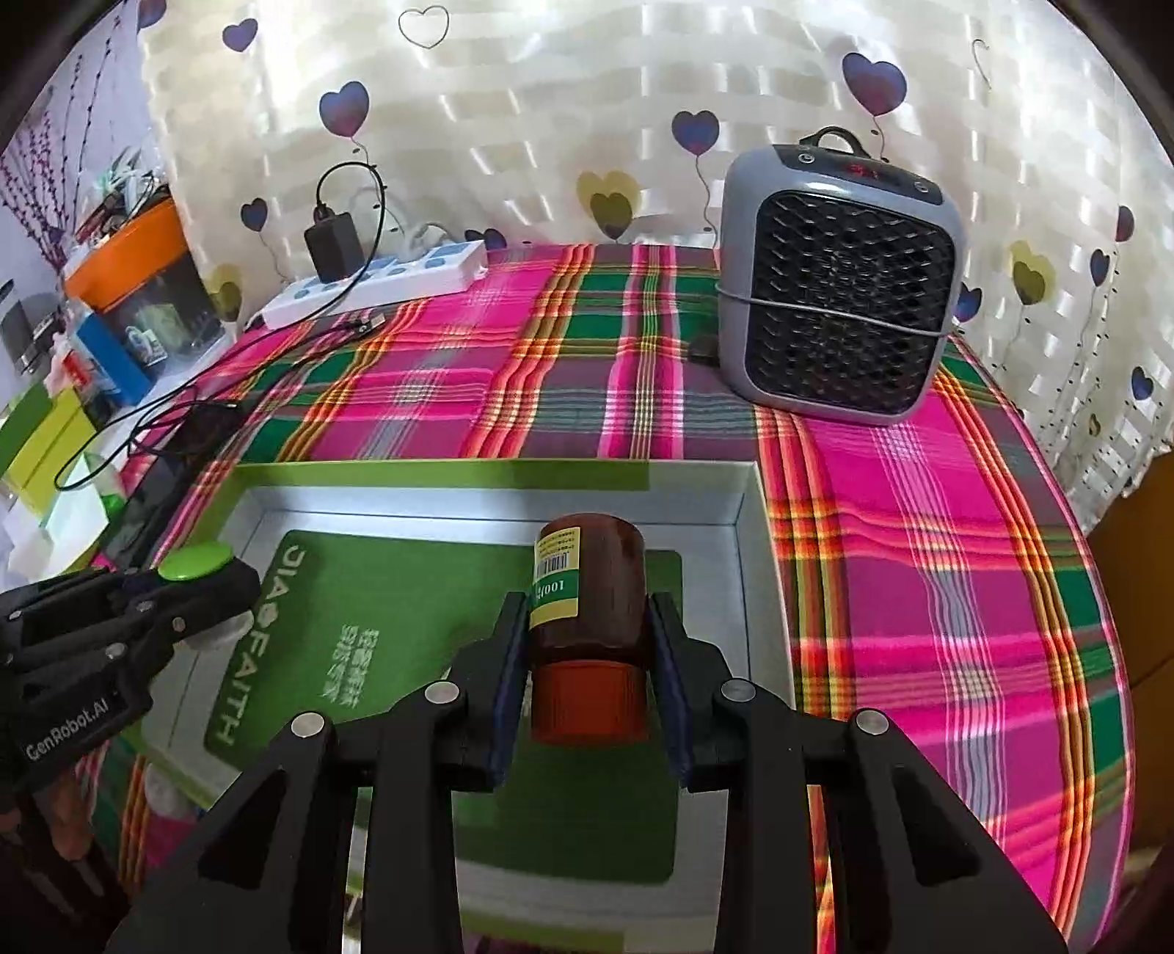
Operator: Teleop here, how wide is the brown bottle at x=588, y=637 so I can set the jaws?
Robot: 26 mm.
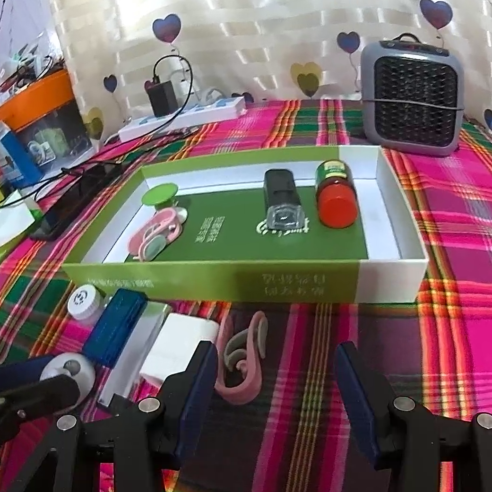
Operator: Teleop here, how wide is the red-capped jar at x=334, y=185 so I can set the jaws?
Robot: 28 mm.
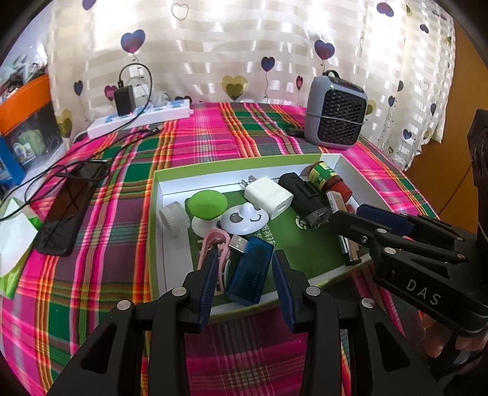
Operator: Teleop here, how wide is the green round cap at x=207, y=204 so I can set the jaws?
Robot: 33 mm.
